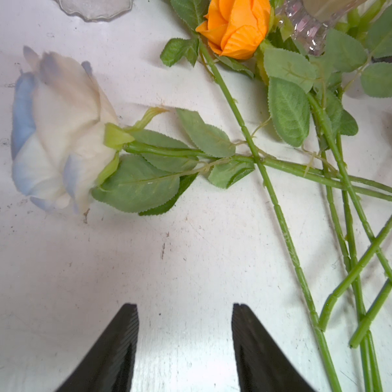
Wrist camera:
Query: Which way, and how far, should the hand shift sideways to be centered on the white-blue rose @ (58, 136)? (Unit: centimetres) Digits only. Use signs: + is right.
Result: -5.4
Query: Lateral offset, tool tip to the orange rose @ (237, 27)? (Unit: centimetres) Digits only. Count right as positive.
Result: 4.3
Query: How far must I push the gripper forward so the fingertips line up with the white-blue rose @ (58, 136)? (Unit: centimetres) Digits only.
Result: 3.3
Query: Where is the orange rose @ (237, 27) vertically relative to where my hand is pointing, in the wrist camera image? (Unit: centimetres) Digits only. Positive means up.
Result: 12.0
